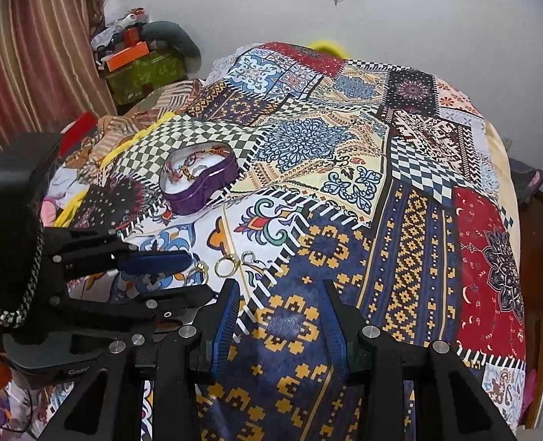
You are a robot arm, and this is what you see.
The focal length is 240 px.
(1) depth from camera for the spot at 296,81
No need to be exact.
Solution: It's 0.51 meters away.
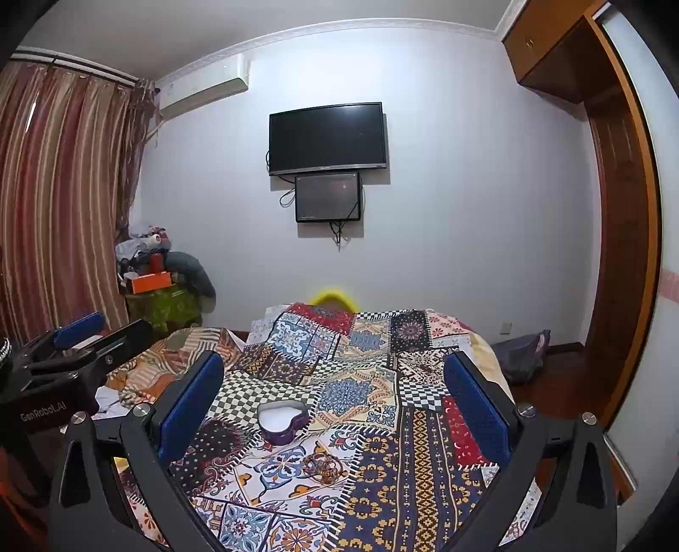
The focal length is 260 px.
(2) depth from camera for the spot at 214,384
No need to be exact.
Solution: It's 0.10 meters away.
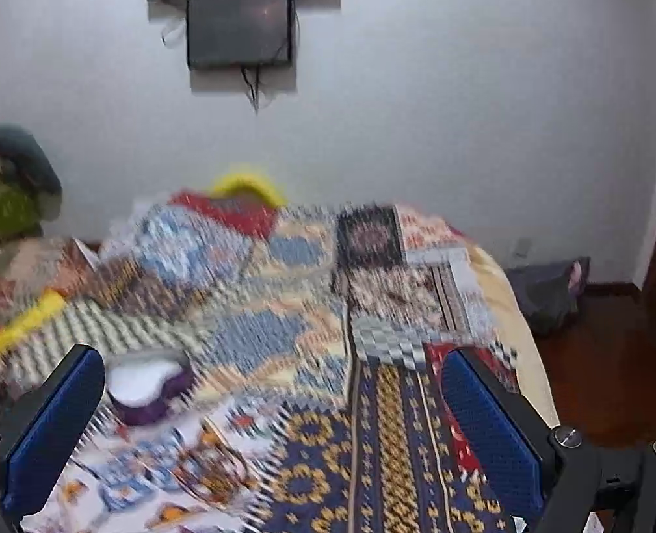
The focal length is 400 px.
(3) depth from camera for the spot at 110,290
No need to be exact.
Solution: It's 0.57 meters away.
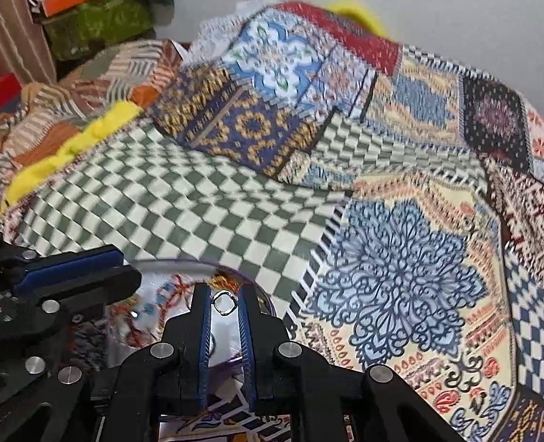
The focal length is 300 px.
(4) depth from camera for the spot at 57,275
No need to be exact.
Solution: It's 0.10 meters away.
